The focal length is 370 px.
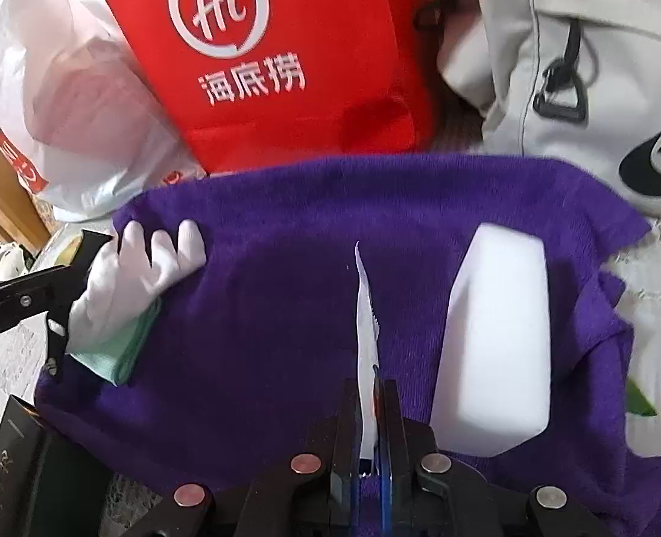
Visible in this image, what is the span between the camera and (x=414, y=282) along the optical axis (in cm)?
20.1

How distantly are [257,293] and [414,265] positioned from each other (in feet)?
0.32

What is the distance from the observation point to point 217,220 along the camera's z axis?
27.6cm

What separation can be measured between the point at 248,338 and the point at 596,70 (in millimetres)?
253

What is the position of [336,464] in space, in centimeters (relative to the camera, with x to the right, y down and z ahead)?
(0.1, 4.1, 7.0)

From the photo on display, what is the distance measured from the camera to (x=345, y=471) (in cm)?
6.8

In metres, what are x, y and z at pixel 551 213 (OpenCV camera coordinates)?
(0.121, -0.033, 0.178)

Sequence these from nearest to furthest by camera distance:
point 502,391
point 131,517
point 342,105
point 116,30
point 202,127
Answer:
point 502,391
point 131,517
point 342,105
point 202,127
point 116,30

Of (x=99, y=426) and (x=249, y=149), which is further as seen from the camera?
(x=249, y=149)

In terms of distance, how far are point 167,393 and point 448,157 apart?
0.732 feet

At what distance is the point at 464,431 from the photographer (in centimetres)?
11.0

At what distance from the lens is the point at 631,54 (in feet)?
0.40

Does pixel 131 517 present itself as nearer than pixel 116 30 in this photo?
Yes

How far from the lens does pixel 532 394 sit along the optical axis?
9.6 centimetres

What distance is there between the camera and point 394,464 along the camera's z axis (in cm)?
7.0

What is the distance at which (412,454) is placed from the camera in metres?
0.08

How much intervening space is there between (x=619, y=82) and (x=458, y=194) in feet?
0.40

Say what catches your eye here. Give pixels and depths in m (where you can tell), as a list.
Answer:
- grey Nike pouch [652,84]: 0.123 m
- white sponge block [501,344]: 0.112 m
- green cloth [121,350]: 0.217 m
- dark box [31,489]
- purple towel [266,320]: 0.216 m
- fruit-printed wipe packet [366,320]
